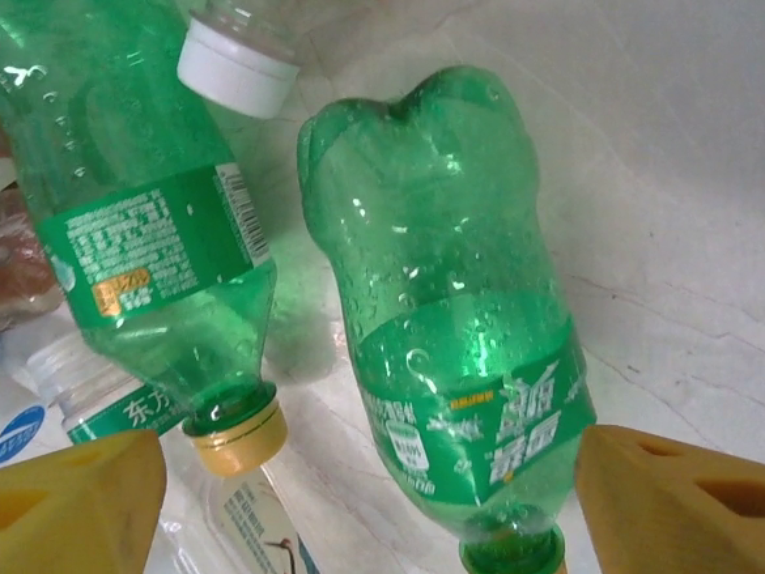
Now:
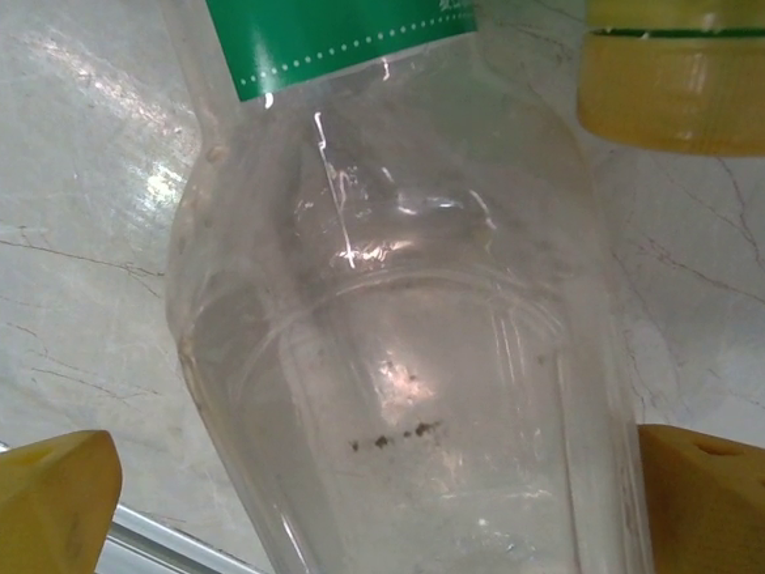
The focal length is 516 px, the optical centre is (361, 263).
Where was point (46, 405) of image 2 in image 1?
out of view
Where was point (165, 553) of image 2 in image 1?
out of view
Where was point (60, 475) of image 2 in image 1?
on the gripper
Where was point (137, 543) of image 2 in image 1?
out of view
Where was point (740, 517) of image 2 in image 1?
on the gripper
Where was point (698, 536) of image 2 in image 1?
on the gripper
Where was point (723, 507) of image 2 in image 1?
on the gripper
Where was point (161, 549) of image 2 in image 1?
out of view
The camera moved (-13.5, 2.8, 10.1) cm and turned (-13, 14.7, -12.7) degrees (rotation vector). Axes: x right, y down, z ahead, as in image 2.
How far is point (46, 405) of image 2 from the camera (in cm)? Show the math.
Match in image 1: out of view, so can't triangulate
Estimated depth ≈ 14.1 cm
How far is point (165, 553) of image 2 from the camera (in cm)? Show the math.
Match in image 1: out of view, so can't triangulate
Estimated depth ≈ 16.6 cm
